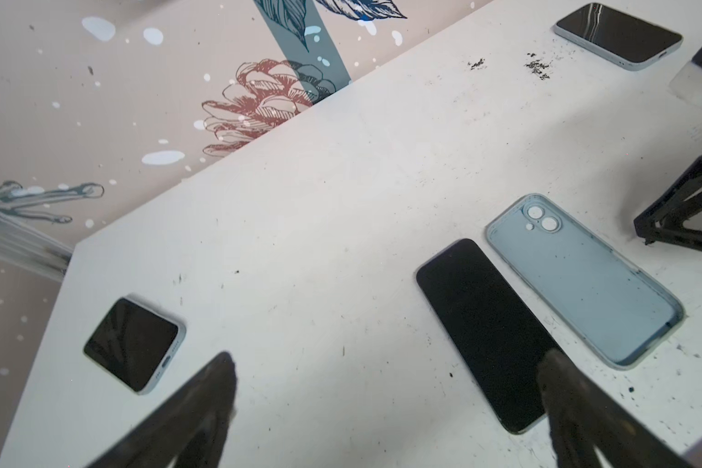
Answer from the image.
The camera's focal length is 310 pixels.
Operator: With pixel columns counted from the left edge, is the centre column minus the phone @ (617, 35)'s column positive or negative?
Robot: Negative.
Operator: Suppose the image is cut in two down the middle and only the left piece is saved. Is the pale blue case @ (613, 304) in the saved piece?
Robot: No.
